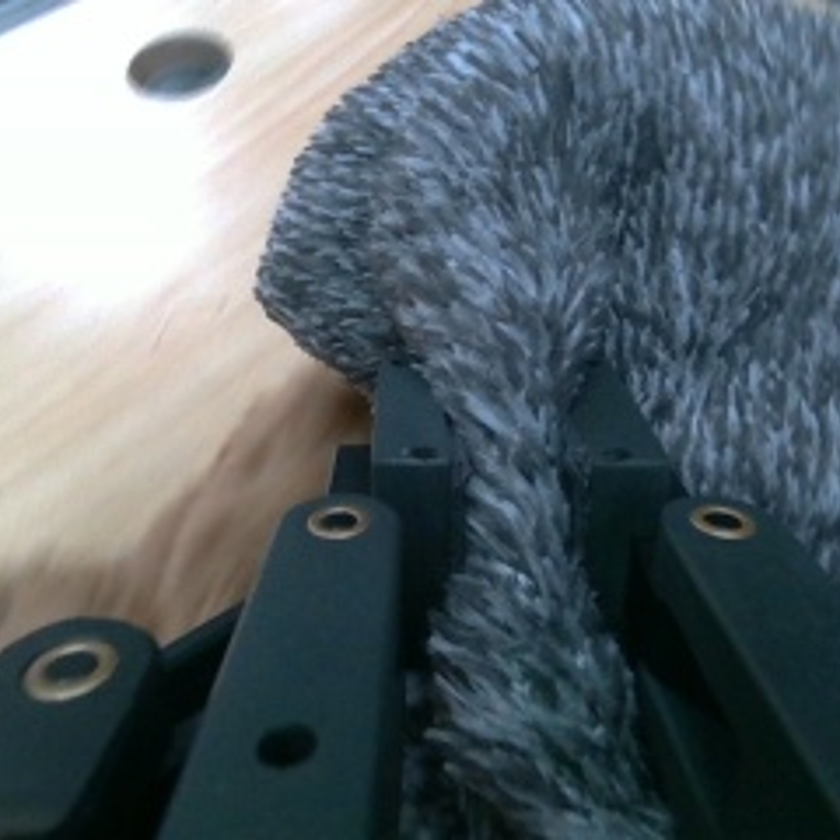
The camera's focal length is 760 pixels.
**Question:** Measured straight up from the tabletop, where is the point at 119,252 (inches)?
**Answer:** It's 0.0 inches up.

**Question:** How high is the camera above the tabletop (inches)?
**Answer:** The camera is at 8.7 inches.

